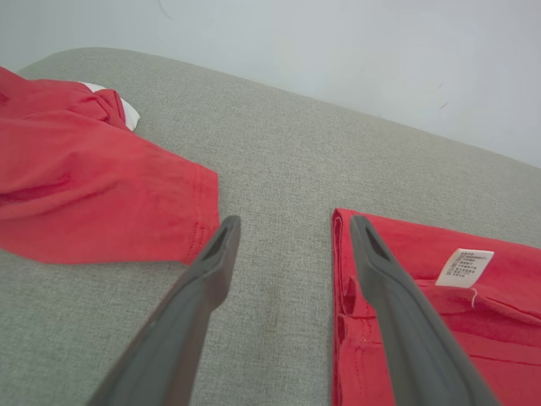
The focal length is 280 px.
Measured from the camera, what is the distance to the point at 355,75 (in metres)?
0.516

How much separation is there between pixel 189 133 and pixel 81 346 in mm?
184

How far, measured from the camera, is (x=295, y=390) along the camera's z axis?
154 mm

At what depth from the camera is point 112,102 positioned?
0.786ft

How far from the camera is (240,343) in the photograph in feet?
0.532

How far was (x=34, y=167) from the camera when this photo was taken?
0.164 m

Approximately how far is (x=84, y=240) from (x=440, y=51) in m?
0.590

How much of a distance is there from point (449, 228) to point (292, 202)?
5.96 inches

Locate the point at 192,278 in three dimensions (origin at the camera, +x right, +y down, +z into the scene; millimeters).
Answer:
(-23, 22, 83)

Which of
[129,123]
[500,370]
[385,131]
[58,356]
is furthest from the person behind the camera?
[385,131]

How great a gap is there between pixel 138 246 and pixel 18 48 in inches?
26.76

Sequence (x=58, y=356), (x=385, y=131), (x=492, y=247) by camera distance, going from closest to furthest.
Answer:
(x=58, y=356), (x=492, y=247), (x=385, y=131)

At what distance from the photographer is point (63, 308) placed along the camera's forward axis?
15.8 cm

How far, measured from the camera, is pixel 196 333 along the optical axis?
73mm

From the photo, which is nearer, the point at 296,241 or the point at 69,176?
the point at 69,176

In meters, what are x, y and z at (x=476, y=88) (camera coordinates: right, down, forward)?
(0.404, -0.225, 0.500)

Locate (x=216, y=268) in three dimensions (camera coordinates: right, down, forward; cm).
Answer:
(-1.6, 2.0, 8.6)

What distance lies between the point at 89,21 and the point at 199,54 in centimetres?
20.6

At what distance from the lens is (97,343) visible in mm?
152

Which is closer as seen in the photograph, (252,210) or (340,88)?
(252,210)

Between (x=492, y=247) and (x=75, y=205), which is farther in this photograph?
(x=492, y=247)

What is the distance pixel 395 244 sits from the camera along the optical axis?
20.4 cm

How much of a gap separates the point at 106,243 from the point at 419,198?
0.863 feet
